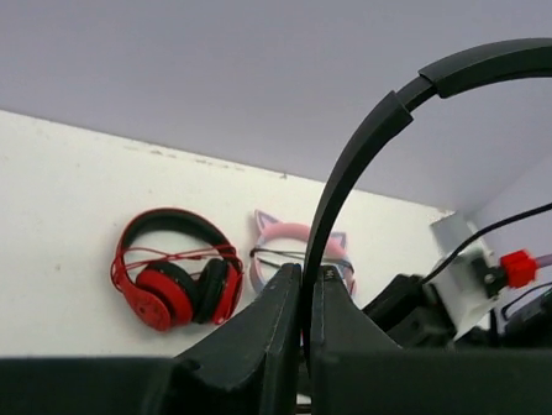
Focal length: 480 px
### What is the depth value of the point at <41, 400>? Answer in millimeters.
about 33 millimeters

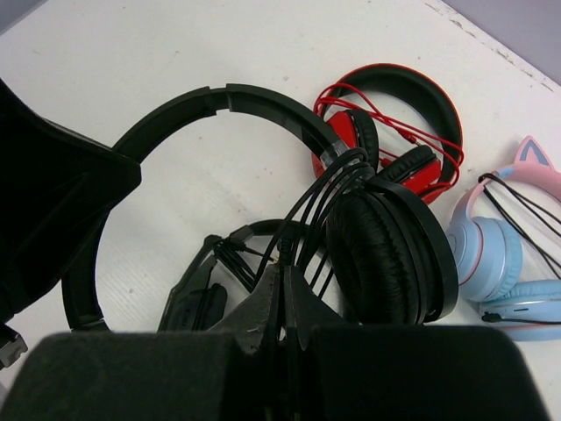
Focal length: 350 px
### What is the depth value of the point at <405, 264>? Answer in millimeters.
about 133 millimeters

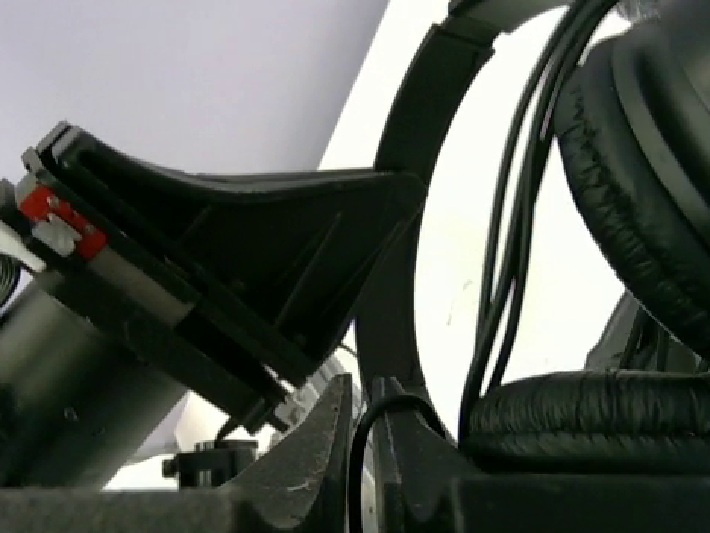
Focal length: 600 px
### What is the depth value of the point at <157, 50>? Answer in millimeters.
about 566 millimeters

